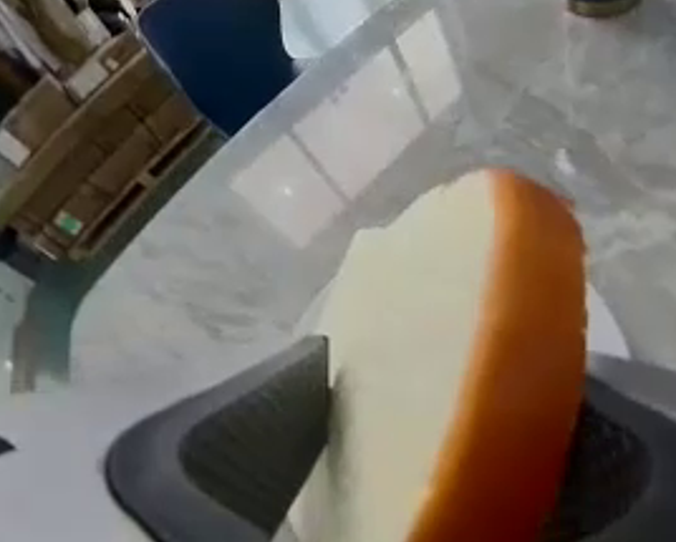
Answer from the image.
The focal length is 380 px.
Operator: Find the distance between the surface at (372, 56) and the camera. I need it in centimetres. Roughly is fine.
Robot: 31 centimetres
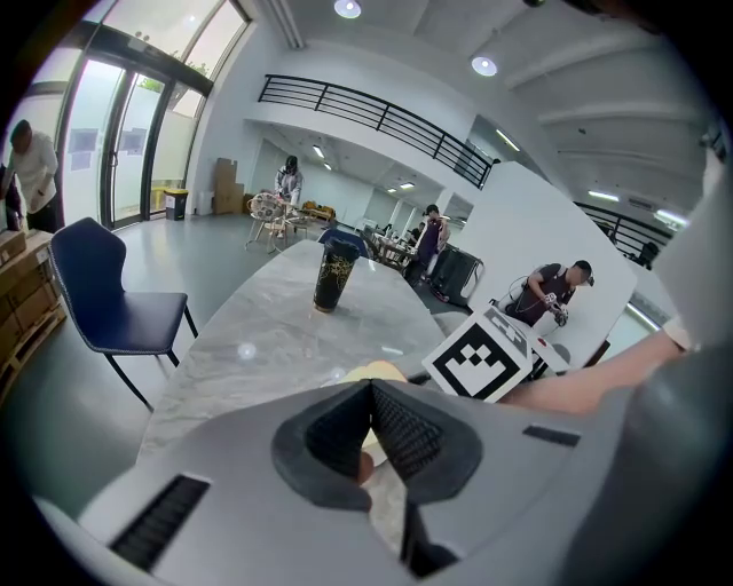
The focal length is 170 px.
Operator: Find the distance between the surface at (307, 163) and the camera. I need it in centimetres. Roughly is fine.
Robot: 485 centimetres
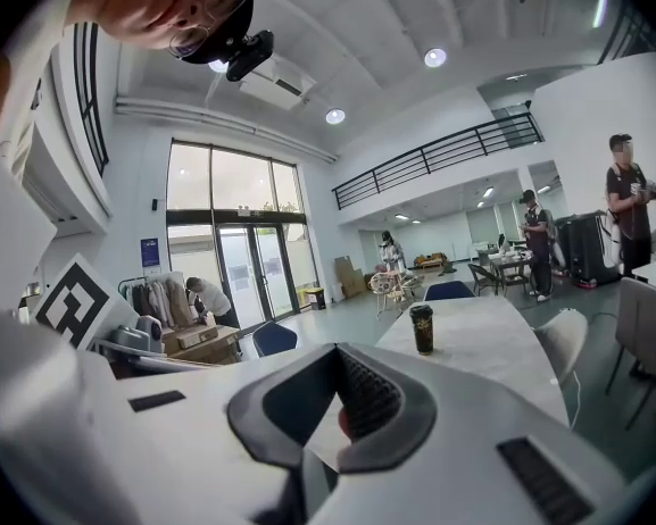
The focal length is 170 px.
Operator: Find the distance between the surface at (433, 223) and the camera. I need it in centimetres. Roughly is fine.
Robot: 561 centimetres
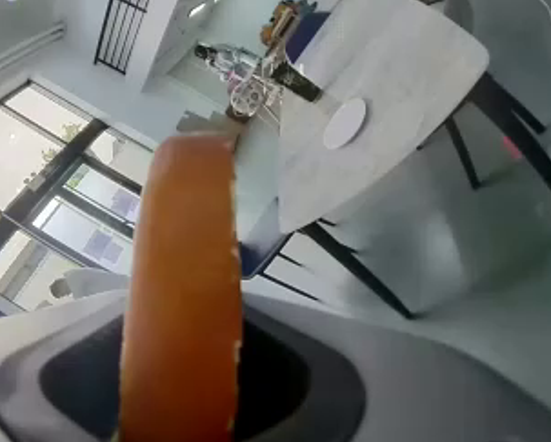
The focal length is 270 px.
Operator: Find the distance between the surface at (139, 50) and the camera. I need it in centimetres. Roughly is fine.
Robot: 411 centimetres
